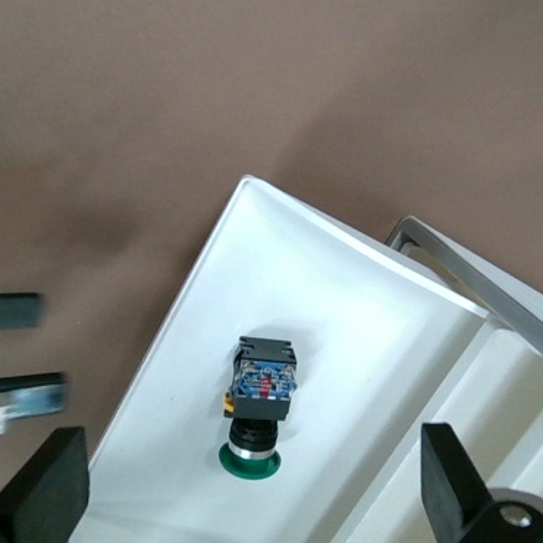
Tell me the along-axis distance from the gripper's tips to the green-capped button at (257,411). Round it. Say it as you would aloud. sixteen centimetres
